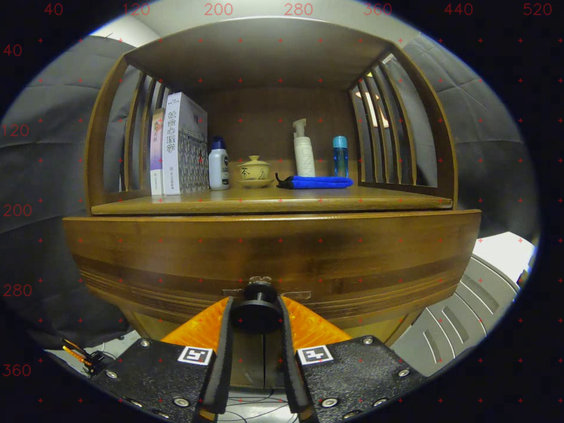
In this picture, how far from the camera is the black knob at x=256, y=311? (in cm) It's roughly 11.8 centimetres from the lens.
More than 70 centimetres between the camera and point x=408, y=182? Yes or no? No.
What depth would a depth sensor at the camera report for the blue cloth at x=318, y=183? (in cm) Its depth is about 36.5 centimetres.
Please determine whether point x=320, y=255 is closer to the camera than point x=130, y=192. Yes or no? Yes.
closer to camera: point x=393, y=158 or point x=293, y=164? point x=393, y=158
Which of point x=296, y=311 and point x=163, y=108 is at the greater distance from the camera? I'd go with point x=163, y=108.
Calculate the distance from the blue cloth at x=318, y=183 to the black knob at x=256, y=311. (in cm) Roughly 29.8 centimetres.
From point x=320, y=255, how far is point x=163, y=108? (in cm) They're about 46.0 centimetres apart.
